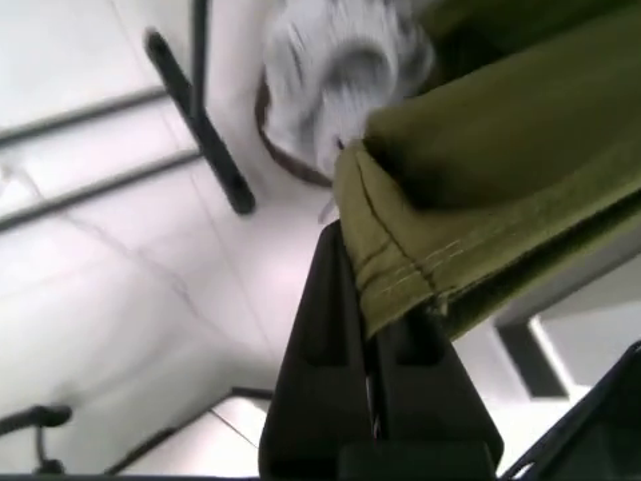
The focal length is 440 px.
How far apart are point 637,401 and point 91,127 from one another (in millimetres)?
846

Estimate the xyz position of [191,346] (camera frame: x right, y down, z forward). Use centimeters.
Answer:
(-20.6, 17.1, 69.2)

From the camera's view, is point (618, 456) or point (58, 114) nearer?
point (618, 456)

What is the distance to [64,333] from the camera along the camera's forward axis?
651 millimetres

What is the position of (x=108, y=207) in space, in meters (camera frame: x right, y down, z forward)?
(-0.360, -0.056, 0.730)

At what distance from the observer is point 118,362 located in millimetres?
656

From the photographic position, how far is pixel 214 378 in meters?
0.685

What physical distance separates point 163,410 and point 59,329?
202mm

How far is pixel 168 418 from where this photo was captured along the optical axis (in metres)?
0.650

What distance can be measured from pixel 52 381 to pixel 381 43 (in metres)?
0.640

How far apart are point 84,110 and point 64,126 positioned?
0.161ft

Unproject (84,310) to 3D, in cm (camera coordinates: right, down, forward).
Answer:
(-36.8, 11.0, 66.8)

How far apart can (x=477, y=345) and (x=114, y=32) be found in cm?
94.4

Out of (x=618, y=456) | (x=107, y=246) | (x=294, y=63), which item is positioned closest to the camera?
(x=618, y=456)

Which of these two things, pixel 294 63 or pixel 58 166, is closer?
pixel 294 63

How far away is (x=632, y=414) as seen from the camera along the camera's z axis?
0.297m

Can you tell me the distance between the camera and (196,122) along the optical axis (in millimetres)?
784

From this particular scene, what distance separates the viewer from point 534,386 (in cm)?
82.0

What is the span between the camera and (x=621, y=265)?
2.891 ft

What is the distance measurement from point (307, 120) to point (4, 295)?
56.0 centimetres

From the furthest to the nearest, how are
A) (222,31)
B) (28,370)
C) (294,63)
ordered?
(222,31) > (28,370) > (294,63)

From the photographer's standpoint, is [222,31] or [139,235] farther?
[222,31]

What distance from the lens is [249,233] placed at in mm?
782
